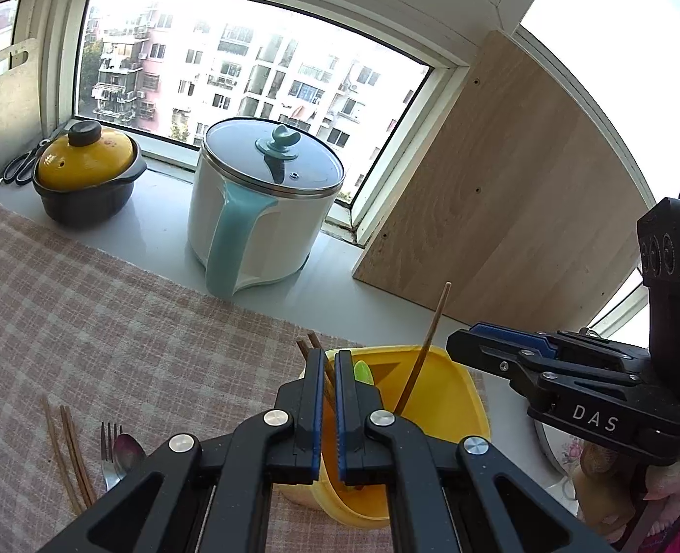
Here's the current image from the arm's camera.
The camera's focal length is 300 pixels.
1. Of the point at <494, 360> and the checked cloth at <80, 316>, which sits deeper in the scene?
the checked cloth at <80, 316>
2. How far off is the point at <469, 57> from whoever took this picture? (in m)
0.284 metres
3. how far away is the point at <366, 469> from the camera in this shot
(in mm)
65 millimetres
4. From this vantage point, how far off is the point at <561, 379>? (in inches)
3.4 inches
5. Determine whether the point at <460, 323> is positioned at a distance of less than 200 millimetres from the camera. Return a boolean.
false
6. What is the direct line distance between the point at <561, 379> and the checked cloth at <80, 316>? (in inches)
15.3 inches
